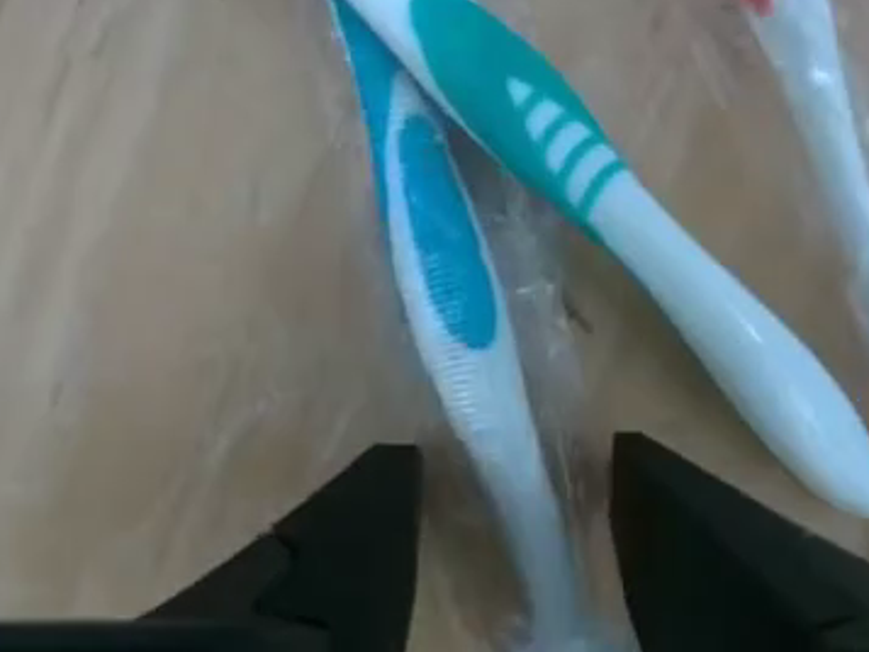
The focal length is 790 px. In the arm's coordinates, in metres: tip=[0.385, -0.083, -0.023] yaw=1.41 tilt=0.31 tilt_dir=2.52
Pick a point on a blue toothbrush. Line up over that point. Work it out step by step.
Blue toothbrush: pixel (441, 293)
Where the gripper would land: (507, 459)
Offset right in the picture ≈ -0.013 m
Offset up in the picture ≈ 0.024 m
Picture right, in the arm's axes = (cos(yaw), sin(yaw)) = (cos(1.41), sin(1.41)) = (0.160, 0.987)
Picture up, in the arm's axes = (-sin(yaw), cos(yaw)) = (-0.987, 0.160)
Move = offset right × picture right + offset up × picture up = -0.013 × (0.160, 0.987) + 0.024 × (-0.987, 0.160) = (-0.026, -0.009) m
Goal = tip + move = (0.385, -0.083) + (-0.026, -0.009) = (0.359, -0.092) m
Distance to move = √((-0.026)² + (-0.009)²) = 0.028 m
Lined up already (within 0.02 m)? 0.028 ≥ 0.02, so no
